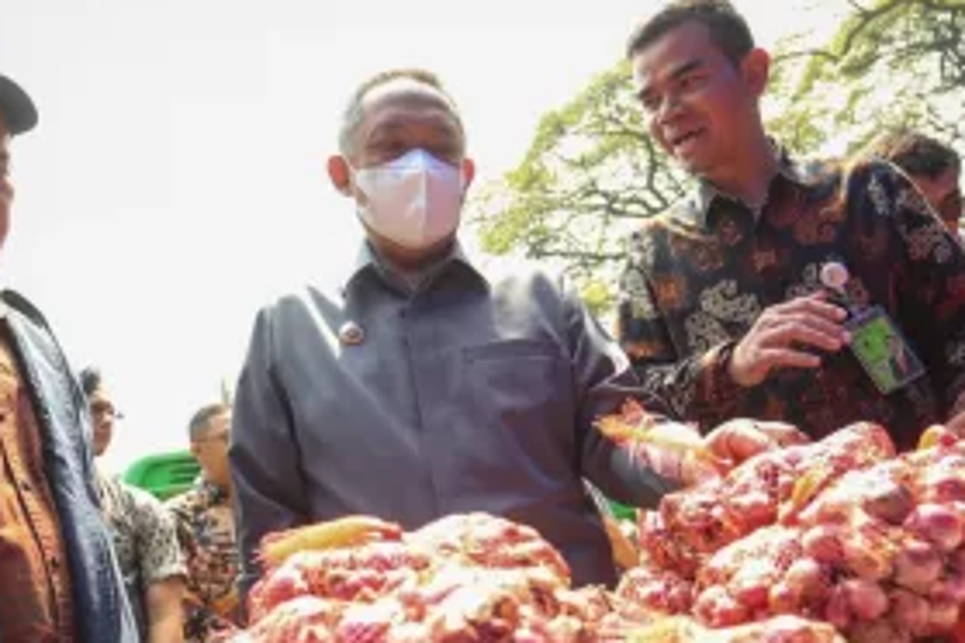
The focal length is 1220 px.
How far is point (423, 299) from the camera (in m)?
1.510
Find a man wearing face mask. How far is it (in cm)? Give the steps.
Location: (430, 361)
Opposite edges: (354, 98), (582, 582)
Span in pixels = sqrt((582 - 354)**2 + (582 - 98)**2) = 535 px
True span ~ 64.0 cm
Distance = focal length * true span / span in pixels = 1220 * 64.0 / 535 = 145.9 cm
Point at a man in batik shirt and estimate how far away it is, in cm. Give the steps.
Location: (797, 267)
Opposite edges: (631, 39), (956, 430)
Span in pixels = sqrt((956 - 631)**2 + (430 - 39)**2) = 508 px
True span ~ 64.9 cm
Distance = focal length * true span / span in pixels = 1220 * 64.9 / 508 = 155.9 cm
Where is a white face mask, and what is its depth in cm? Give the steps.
Location: (409, 198)
Opposite edges: (357, 195), (461, 202)
Span in pixels = sqrt((461 - 357)**2 + (202 - 195)**2) = 104 px
True span ~ 12.5 cm
Distance = focal length * true span / span in pixels = 1220 * 12.5 / 104 = 146.6 cm
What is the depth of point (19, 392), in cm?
138.7
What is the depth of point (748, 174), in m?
1.607
